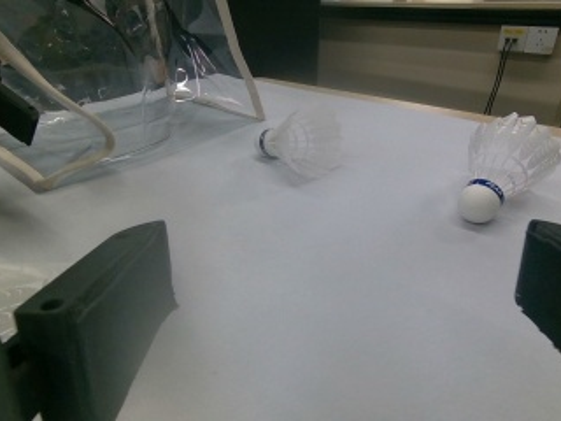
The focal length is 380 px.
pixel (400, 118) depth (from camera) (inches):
17.2
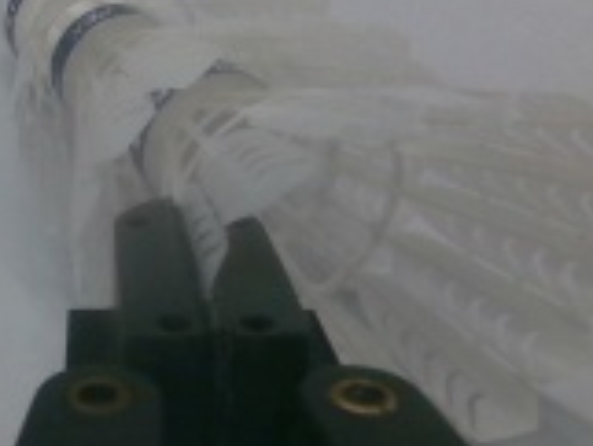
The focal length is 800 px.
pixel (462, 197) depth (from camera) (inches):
4.9
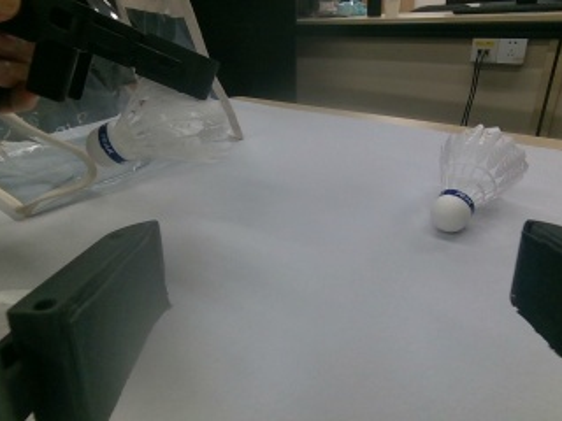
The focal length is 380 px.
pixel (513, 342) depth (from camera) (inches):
6.7
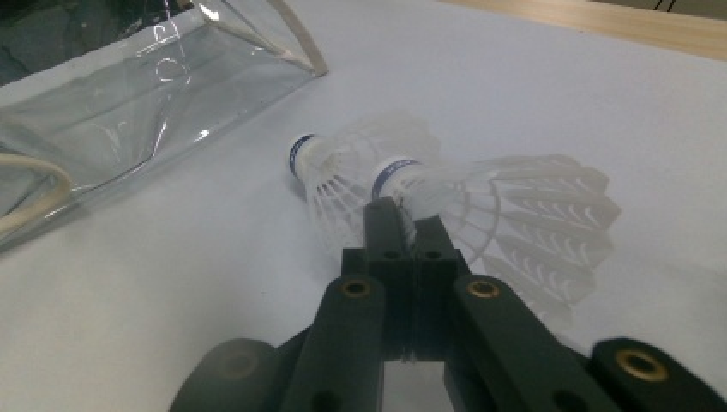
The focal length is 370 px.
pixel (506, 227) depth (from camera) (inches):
5.1
